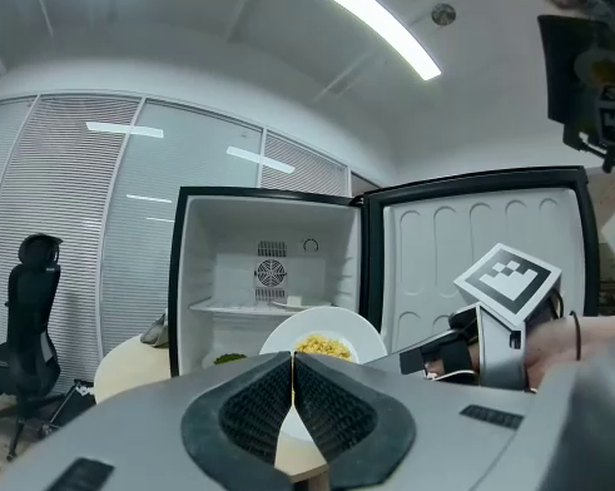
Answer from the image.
In camera coordinates, pixel (358, 95) has a depth of 2.29 m.
The actual distance between pixel (358, 95) and pixel (292, 82) is close to 1.00 m.
The distance separating pixel (423, 137) and pixel (229, 203) is roughly 3.19 m.
Pixel (292, 82) appears at a camera distance of 1.88 m.
The distance from the camera to pixel (206, 103) is 1.32 m.
Comparing pixel (229, 203) with pixel (227, 251), the object at greater depth is pixel (227, 251).
